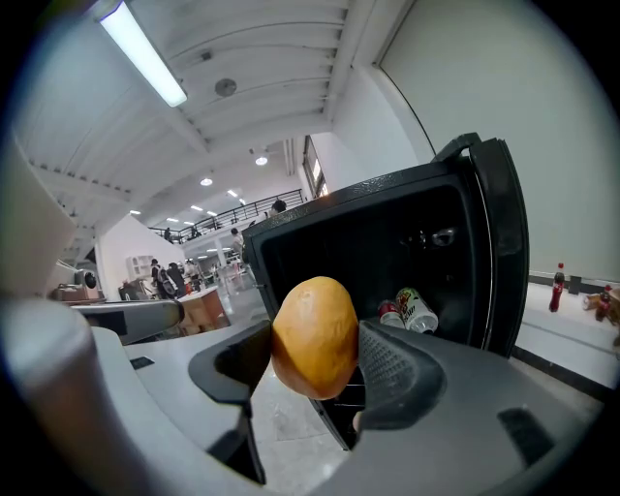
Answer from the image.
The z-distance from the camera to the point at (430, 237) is 0.209 meters.
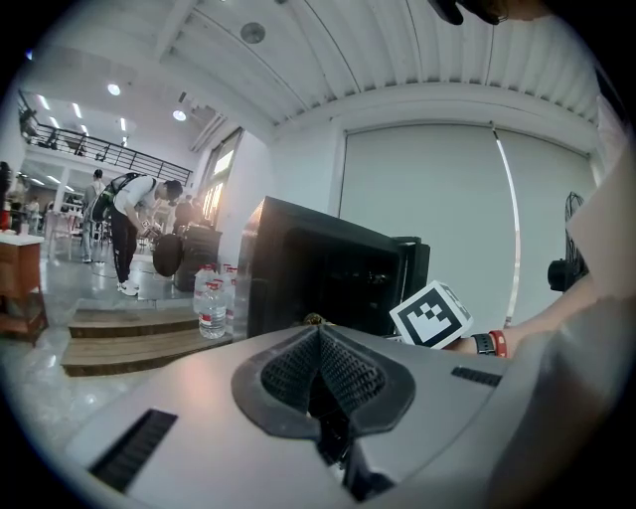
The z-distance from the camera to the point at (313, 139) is 1.784 meters.
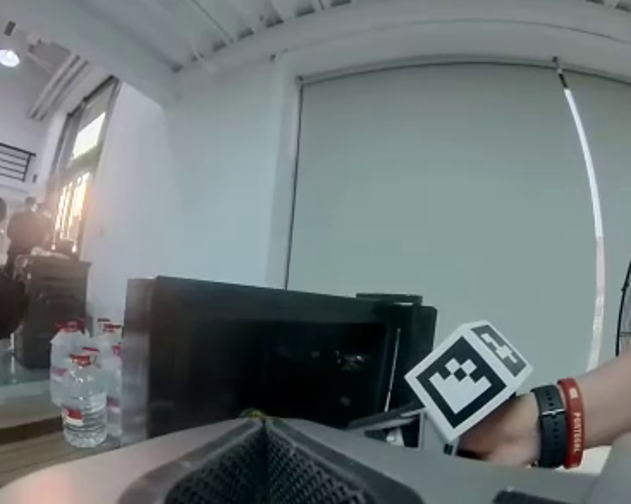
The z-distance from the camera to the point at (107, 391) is 1.115 meters.
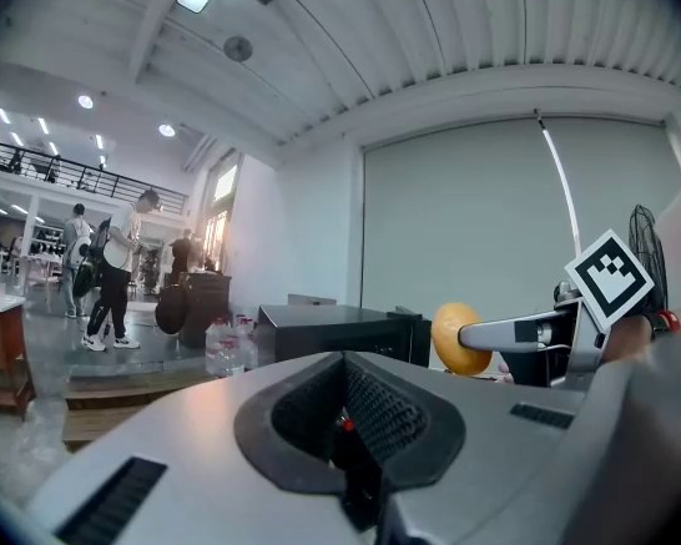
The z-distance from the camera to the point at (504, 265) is 1.225 meters.
